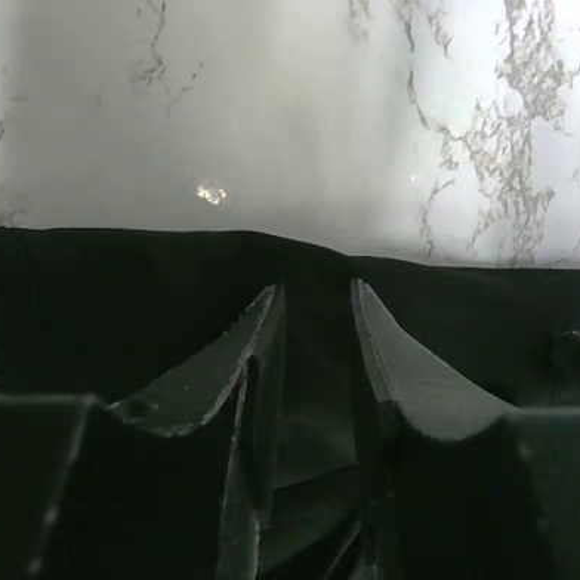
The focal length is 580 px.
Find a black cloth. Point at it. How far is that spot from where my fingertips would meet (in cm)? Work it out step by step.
Where the fingertips would meet: pixel (313, 299), depth ≈ 14.9 cm
Black cloth: pixel (56, 309), depth ≈ 11.9 cm
Ahead = object depth - fingertip depth = 11.9 - 14.9 = -3.0 cm
Right of the fingertips ≈ -5.3 cm
Down from the fingertips ≈ -0.1 cm
Straight-line distance = √(ahead² + right² + down²) = √((-3.0)² + (-5.3)² + (-0.1)²) = 6.1 cm
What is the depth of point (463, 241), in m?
0.185
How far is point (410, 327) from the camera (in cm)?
16.9
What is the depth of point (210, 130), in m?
0.138
